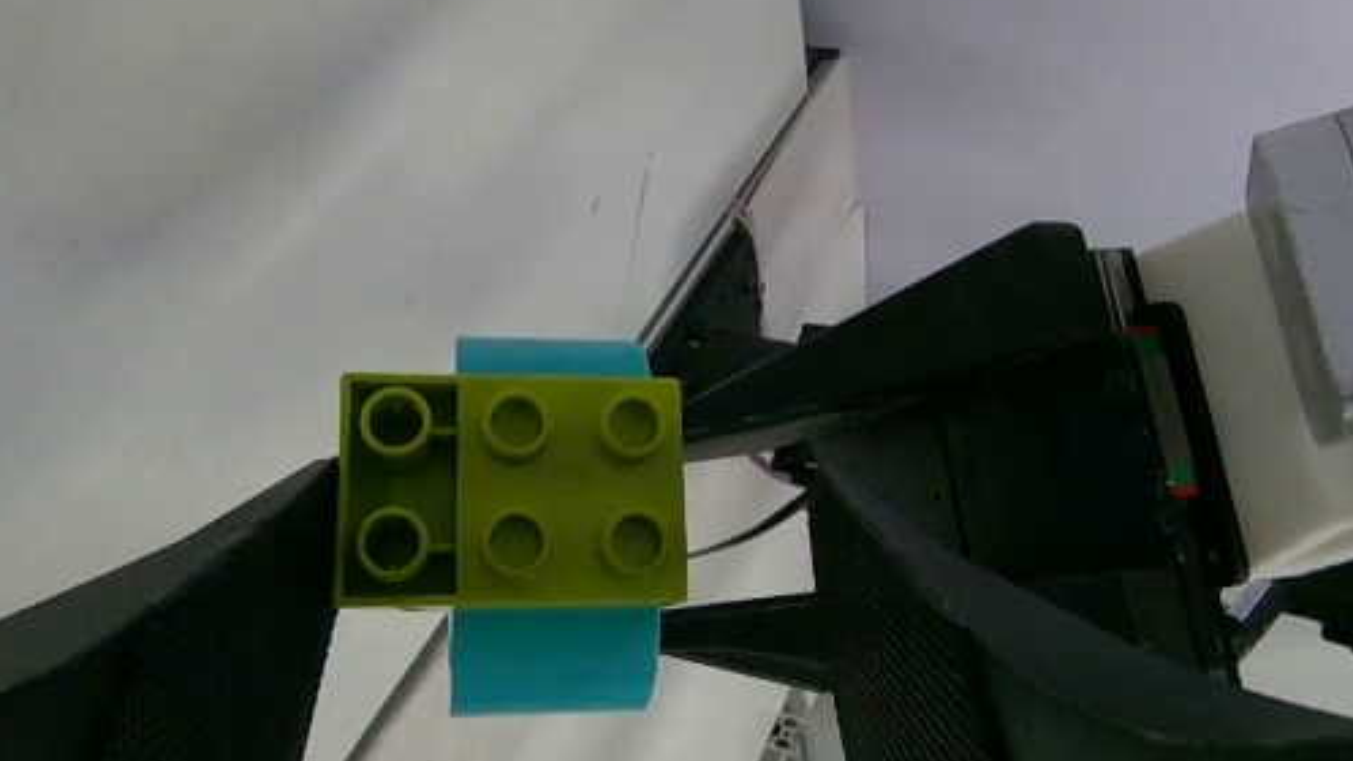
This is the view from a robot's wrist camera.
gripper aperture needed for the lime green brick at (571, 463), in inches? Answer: 1.2 inches.
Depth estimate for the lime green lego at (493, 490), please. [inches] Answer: 5.4 inches.
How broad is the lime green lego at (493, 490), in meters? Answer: 0.029 meters.
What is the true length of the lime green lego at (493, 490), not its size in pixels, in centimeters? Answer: 4.4 centimeters.
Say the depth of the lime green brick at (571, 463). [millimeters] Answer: 140 millimeters.
